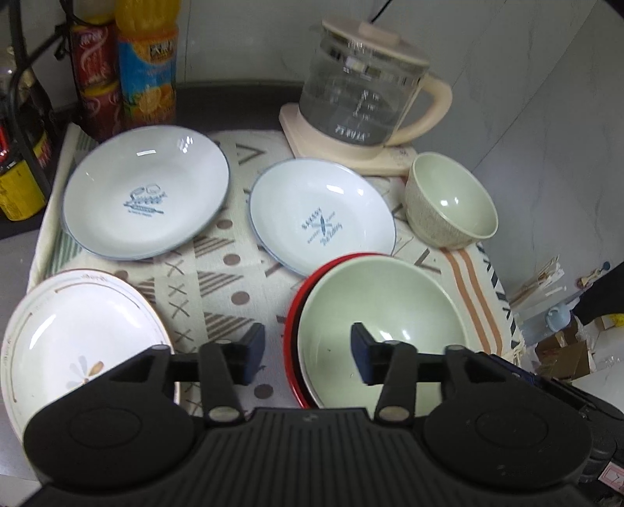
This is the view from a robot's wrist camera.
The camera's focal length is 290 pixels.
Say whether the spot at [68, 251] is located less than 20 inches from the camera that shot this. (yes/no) yes
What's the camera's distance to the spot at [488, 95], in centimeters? About 59 centimeters.
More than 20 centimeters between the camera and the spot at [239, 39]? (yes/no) yes
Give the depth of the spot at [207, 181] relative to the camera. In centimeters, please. Its depth is about 32 centimeters.
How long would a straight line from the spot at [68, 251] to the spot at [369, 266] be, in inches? Estimated: 13 inches.
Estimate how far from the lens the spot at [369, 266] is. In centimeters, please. Somewhere near 23 centimeters.
